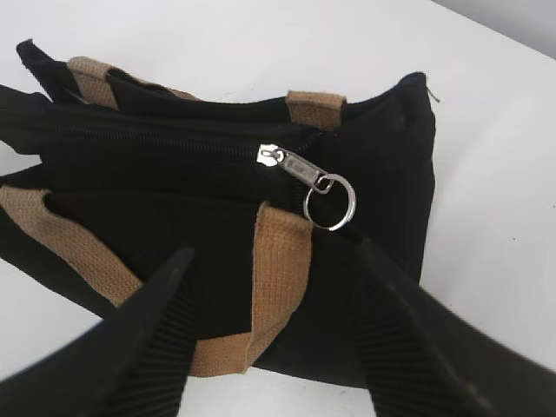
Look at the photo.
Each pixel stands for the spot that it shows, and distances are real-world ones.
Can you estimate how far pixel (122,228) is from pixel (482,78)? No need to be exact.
That's roughly 31 cm.
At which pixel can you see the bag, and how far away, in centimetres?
(174,156), 17 cm
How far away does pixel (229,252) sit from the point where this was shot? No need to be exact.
I'd say 18 cm.
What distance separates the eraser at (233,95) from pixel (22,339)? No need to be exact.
This photo doesn't show any eraser.
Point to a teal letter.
I can't spot any teal letter.
